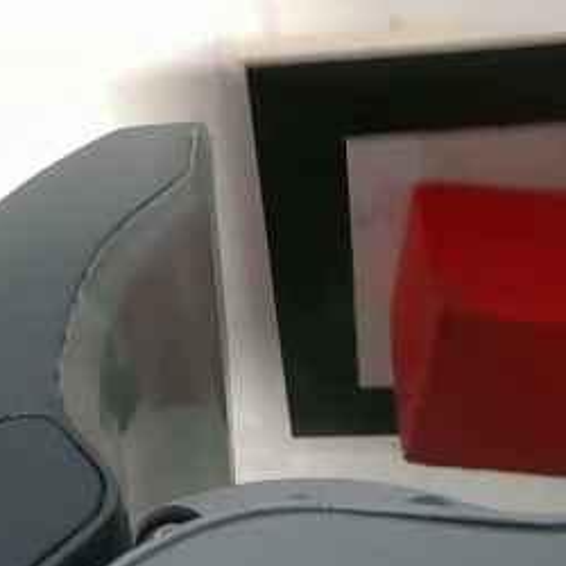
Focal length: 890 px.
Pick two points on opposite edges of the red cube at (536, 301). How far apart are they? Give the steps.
Real size ~ 5.4 cm
Edge pixels: (523, 472), (545, 190)
Apparent size = sqrt((545 - 523)**2 + (472 - 190)**2) = 283 px
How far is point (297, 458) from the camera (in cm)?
23.2
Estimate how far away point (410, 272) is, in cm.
17.4
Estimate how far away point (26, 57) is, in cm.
17.1
